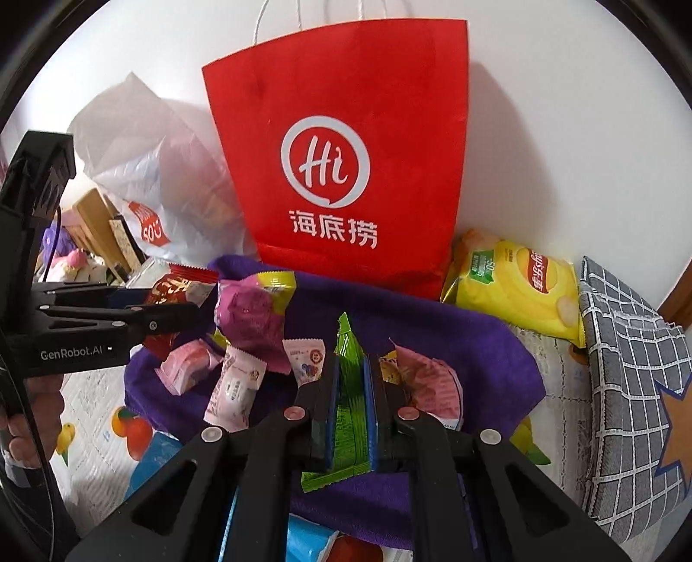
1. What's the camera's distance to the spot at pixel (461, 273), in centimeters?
25.6
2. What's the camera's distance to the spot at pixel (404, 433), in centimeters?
6.9
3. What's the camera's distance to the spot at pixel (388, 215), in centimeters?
21.2
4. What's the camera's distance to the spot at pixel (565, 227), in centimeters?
24.8
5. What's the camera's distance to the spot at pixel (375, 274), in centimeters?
26.4
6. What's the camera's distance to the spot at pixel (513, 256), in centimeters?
25.9
